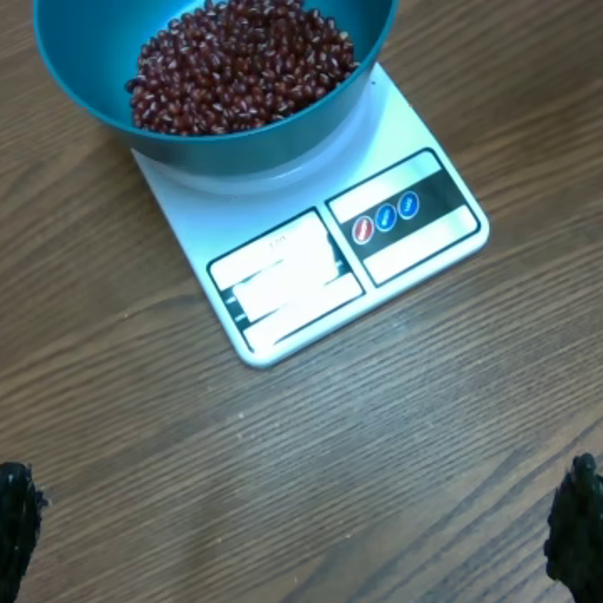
Does the extended centerline of the gripper come within 4 cm of the small white rectangular scale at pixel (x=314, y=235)? Answer yes or no. -> Yes.
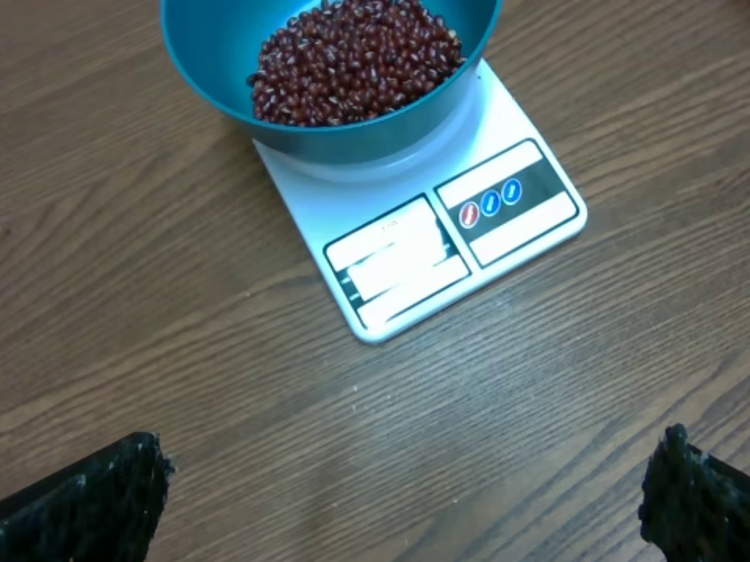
Does the extended centerline of the gripper come within 1 cm of the small white rectangular scale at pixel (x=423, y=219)? Answer yes or no. -> No.
